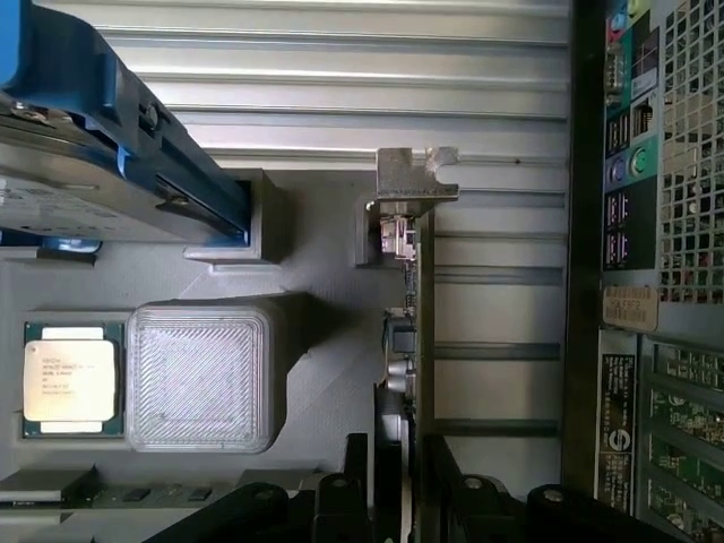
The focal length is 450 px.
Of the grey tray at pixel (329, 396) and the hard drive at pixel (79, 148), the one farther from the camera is the grey tray.
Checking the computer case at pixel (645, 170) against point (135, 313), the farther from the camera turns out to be the computer case at pixel (645, 170).
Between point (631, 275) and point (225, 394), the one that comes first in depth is point (225, 394).
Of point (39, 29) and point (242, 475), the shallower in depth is point (39, 29).
